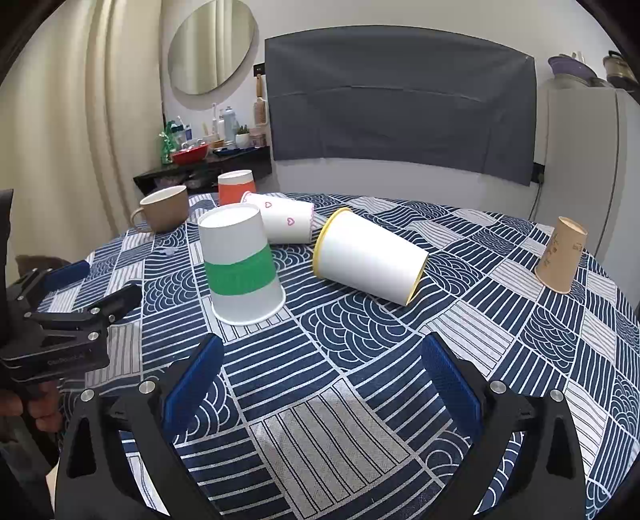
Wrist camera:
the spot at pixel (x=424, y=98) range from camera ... 0.704 m
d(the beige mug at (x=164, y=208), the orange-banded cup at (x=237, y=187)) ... 0.159 m
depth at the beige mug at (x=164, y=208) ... 0.366 m
